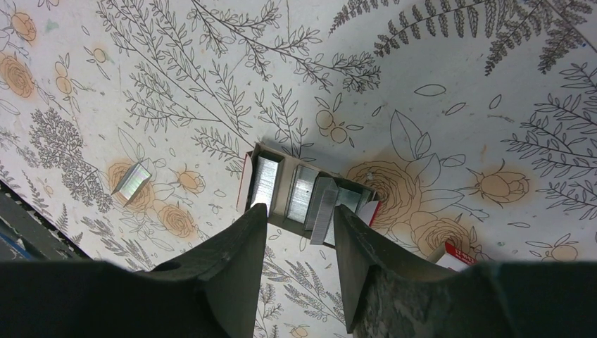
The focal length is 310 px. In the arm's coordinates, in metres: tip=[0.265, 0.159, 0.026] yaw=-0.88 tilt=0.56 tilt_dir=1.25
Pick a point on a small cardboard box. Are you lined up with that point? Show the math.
Small cardboard box: pixel (279, 220)
Spot straight below the gripper: (307, 197)
Error right in the picture ≈ -0.017 m
Error up in the picture ≈ -0.018 m
Picture right, in the arm's axes = (cos(yaw), sin(yaw)) = (cos(-0.88), sin(-0.88)) = (0.637, -0.771)
Picture up, in the arm's axes = (-sin(yaw), cos(yaw)) = (0.771, 0.637)
Move = error right × picture right + error up × picture up = -0.017 × (0.637, -0.771) + (-0.018) × (0.771, 0.637) = (-0.025, 0.002) m
Target = tip + move = (0.265, 0.159) + (-0.025, 0.002) = (0.240, 0.161) m
Length of the move = √((-0.025)² + 0.002²) = 0.025 m
Lined up (within 0.02 m)? 0.025 ≥ 0.02, so no
